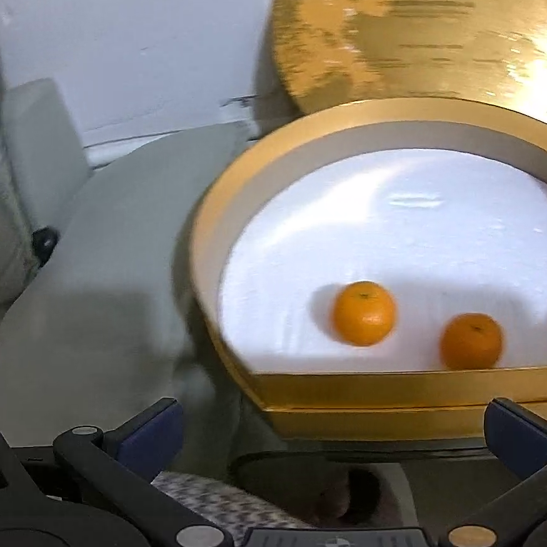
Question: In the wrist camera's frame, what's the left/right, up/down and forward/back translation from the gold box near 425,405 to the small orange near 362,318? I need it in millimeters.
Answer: 35 to the left, 49 up, 47 forward

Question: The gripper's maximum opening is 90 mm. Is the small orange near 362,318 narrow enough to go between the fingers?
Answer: yes

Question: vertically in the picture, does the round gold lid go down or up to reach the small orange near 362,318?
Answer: down

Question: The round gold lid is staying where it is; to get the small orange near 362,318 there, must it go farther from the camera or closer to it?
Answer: farther

